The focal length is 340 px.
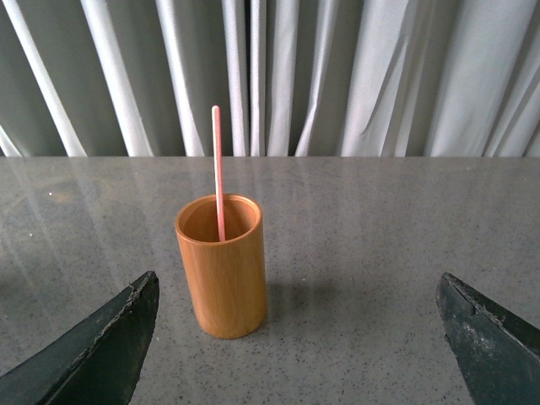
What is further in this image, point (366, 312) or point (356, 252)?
point (356, 252)

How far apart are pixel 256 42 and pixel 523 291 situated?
20.93 inches

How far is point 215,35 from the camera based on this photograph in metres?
0.610

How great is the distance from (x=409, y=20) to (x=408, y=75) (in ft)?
0.323

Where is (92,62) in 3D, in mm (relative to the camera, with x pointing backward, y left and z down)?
(-651, 347, -282)

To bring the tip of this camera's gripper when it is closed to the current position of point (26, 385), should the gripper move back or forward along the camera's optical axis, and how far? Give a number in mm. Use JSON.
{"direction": "back", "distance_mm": 42}

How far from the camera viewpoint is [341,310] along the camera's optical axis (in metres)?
0.378

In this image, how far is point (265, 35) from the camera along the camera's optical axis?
574 mm

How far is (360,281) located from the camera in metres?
0.414

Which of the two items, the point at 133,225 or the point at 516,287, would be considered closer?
the point at 516,287

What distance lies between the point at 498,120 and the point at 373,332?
0.523m

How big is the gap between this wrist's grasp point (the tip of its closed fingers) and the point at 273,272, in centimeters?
33.6

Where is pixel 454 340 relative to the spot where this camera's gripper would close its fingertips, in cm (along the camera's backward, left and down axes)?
(1.0, -4.2, 1.4)

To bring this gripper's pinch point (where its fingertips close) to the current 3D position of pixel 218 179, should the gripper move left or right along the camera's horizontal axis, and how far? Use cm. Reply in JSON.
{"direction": "left", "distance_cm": 5.9}

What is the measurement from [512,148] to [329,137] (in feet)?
1.197

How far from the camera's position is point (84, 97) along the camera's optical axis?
686 mm

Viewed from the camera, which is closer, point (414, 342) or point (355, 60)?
point (414, 342)

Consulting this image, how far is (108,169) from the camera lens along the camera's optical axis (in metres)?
0.674

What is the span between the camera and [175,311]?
14.96 inches

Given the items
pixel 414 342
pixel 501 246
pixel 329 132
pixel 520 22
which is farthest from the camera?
pixel 329 132

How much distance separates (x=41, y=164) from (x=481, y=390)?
2.696ft

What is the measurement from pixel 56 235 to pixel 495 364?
22.21 inches

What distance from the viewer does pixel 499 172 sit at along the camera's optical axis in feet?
2.084

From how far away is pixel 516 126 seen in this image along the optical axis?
63.7 cm

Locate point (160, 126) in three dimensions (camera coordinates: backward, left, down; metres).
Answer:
(-0.712, 0.232, -0.168)

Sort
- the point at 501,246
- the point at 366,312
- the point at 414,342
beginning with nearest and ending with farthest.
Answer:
the point at 414,342, the point at 366,312, the point at 501,246

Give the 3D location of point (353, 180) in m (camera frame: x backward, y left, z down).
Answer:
(-0.620, -0.155, -0.048)
